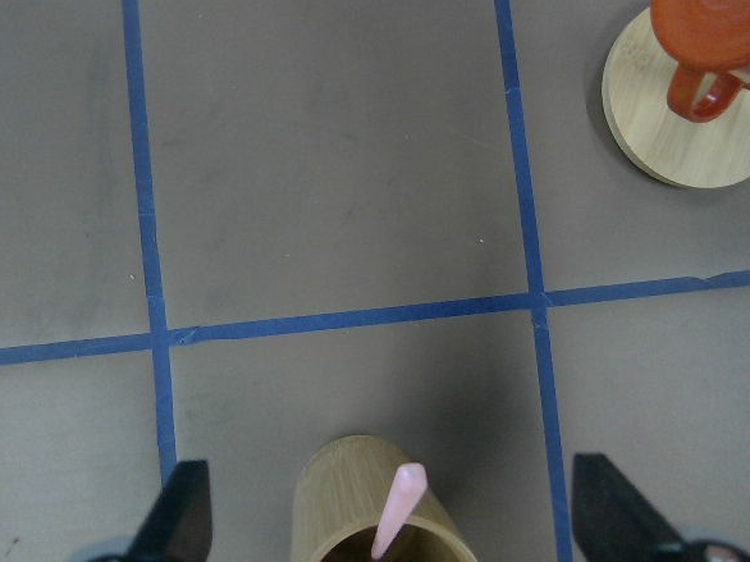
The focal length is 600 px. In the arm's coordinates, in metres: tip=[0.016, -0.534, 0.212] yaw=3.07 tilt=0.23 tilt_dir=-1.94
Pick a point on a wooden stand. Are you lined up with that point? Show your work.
Wooden stand: at (667, 127)
Spot straight below the gripper: (342, 384)
Offset right in the image ≈ 0.208 m
Offset up in the image ≈ 0.155 m
Image right, in the arm's axes = (cos(yaw), sin(yaw)) = (cos(3.07), sin(3.07)) = (-0.997, 0.072)
Image up, in the arm's axes = (-sin(yaw), cos(yaw)) = (-0.072, -0.997)
Move = offset right × image right + offset up × image up = 0.208 × (-0.997, 0.072) + 0.155 × (-0.072, -0.997) = (-0.219, -0.140) m
Goal = tip + move = (0.016, -0.534) + (-0.219, -0.140) = (-0.203, -0.674) m
Length of the move = √((-0.219)² + (-0.140)²) = 0.260 m
Lined up (within 0.02 m)? 0.260 ≥ 0.02, so no
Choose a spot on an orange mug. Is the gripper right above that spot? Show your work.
Orange mug: at (699, 0)
Spot straight below the gripper: (342, 384)
Offset right in the image ≈ 0.144 m
Offset up in the image ≈ 0.169 m
Image right, in the arm's axes = (cos(yaw), sin(yaw)) = (cos(3.07), sin(3.07)) = (-0.997, 0.072)
Image up, in the arm's axes = (-sin(yaw), cos(yaw)) = (-0.072, -0.997)
Move = offset right × image right + offset up × image up = 0.144 × (-0.997, 0.072) + 0.169 × (-0.072, -0.997) = (-0.156, -0.158) m
Goal = tip + move = (0.016, -0.534) + (-0.156, -0.158) = (-0.140, -0.692) m
Length of the move = √((-0.156)² + (-0.158)²) = 0.222 m
Lined up (within 0.02 m)? 0.222 ≥ 0.02, so no
